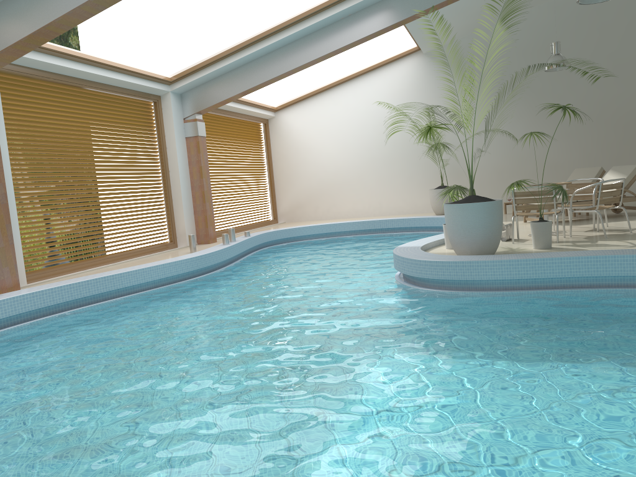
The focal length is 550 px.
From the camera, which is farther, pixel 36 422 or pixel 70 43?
pixel 70 43

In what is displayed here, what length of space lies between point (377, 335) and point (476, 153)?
35.4 ft

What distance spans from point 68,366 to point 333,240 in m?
8.43

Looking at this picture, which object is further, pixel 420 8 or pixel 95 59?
pixel 420 8

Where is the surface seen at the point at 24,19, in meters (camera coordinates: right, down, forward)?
(-3.17, -2.37, 5.96)

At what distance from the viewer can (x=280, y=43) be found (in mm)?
10096

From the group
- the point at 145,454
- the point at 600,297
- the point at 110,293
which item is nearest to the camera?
the point at 145,454

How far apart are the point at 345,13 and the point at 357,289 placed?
18.4ft

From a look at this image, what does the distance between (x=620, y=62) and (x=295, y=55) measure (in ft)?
26.4

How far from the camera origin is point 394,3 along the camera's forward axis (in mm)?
9586

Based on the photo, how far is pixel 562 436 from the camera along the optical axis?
2526 mm

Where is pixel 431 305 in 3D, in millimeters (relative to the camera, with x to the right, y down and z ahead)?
(1101, 645, 5322)

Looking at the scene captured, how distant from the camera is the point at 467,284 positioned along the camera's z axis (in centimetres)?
583

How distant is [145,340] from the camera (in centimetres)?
497

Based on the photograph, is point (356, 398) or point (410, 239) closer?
point (356, 398)

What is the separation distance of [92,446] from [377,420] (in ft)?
4.89

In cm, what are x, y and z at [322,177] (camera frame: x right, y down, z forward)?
(13, -171, 1555)

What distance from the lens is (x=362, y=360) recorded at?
12.7 ft

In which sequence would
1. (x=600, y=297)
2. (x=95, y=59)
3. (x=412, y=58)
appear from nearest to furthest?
(x=600, y=297) < (x=95, y=59) < (x=412, y=58)

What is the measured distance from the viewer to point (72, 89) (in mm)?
8853

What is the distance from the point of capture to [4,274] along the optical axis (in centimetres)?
660

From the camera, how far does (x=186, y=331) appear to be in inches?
203

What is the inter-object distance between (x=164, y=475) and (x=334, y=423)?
2.89 ft
